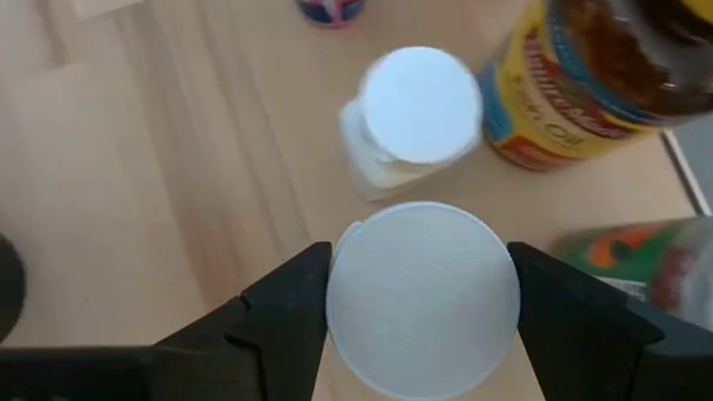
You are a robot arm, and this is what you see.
Before I do anything, I need to know how wide the white cap at (420,99) is.
0.039 m

Estimate depth: the yellow-capped bottle.
0.115 m

